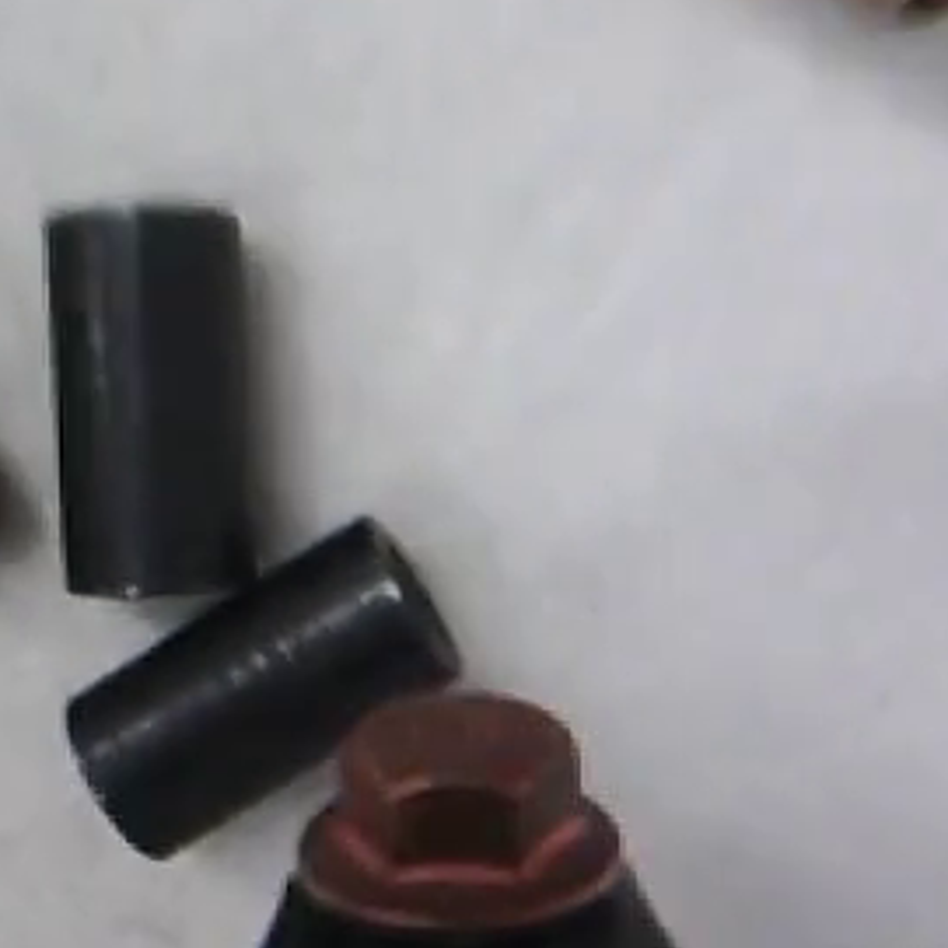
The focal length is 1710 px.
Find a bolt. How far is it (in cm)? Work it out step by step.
Location: (463, 823)
Edges: (461, 694), (461, 935)
Size in the image = 935 − 694 = 241 px
Physical size ≈ 1.4 cm
Distance = focal length × physical size / size in the image = 1710 × 1.4 / 241 = 9.9 cm
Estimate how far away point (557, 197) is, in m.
0.155
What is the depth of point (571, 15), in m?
0.152
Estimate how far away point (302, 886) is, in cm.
10.2
